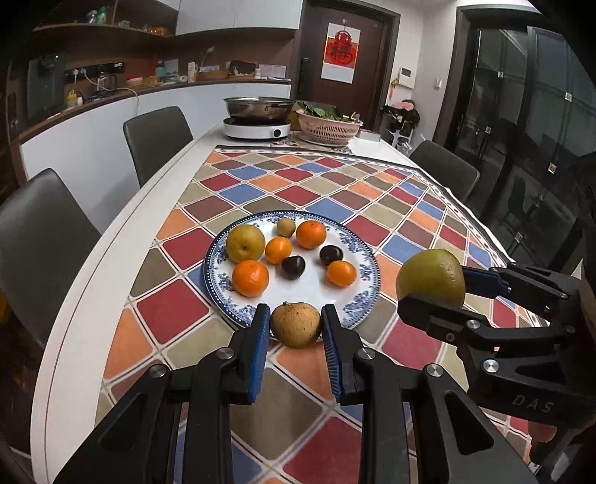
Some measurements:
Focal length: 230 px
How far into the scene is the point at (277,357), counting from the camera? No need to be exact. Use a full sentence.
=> The estimated depth of the point at (277,357) from the camera is 20 centimetres.
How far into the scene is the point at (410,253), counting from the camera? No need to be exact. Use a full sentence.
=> The estimated depth of the point at (410,253) from the camera is 34 centimetres.
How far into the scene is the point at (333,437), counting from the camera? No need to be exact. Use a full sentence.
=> The estimated depth of the point at (333,437) from the camera is 15 centimetres.
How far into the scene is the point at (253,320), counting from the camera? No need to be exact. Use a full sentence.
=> The estimated depth of the point at (253,320) from the camera is 11 centimetres.
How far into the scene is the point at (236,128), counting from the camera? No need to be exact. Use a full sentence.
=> The estimated depth of the point at (236,128) from the camera is 67 centimetres.
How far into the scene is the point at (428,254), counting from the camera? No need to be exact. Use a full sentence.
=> The estimated depth of the point at (428,254) from the camera is 12 centimetres.
